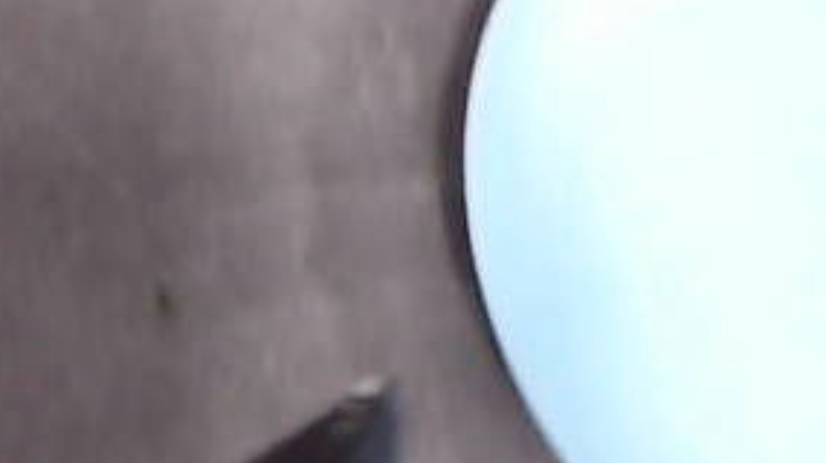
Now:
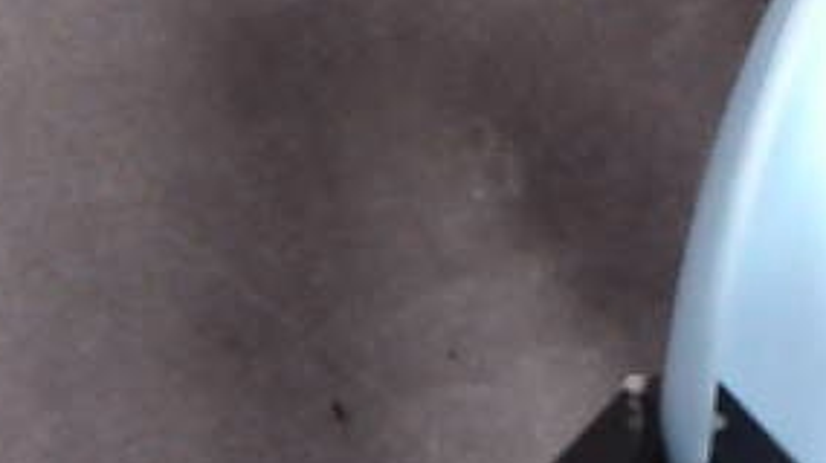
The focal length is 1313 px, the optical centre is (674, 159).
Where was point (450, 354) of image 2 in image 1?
[304, 257]
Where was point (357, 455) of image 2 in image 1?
[176, 348]
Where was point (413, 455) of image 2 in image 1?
[241, 360]
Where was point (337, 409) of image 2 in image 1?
[161, 293]
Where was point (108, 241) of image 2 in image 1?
out of view
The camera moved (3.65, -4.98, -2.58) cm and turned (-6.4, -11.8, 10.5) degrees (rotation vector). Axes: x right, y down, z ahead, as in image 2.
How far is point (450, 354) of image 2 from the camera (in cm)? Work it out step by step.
In image 1: (304, 257)
Lens distortion: small
Corrected for the turn = (304, 257) rotated by (6.4, 11.8, -10.5) degrees = (593, 149)
Disparity in y = 149 − 354 = -205 px
Pixels from centre = 149 − 159 = -10 px
Depth = (focal length × move down − pixels from centre × move ahead) / disparity = (1313 × (-4.98) − (-10) × (-2.58)) / (-205) = (-6538.74 − 25.8) / (-205) = -6564.54 / (-205) = 32.0 cm
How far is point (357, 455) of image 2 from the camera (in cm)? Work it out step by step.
In image 1: (176, 348)
Lens distortion: small
Corrected for the turn = (176, 348) rotated by (6.4, 11.8, -10.5) degrees = (496, 253)
Disparity in y = 253 − 455 = -202 px
Pixels from centre = 253 − 159 = 94 px
Depth = (focal length × move down − pixels from centre × move ahead) / disparity = (1313 × (-4.98) − 94 × (-2.58)) / (-202) = (-6538.74 − (-242.52)) / (-202) = -6296.22 / (-202) = 31.2 cm
